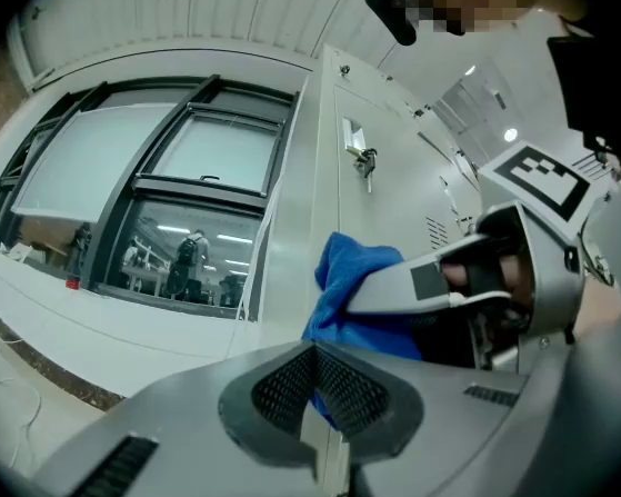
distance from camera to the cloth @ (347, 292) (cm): 10.5
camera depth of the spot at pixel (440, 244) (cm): 24.6
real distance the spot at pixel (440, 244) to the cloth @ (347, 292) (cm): 24.7
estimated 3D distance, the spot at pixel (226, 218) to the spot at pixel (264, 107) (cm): 141.2
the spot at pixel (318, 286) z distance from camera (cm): 14.2
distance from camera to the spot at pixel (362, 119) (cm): 29.2
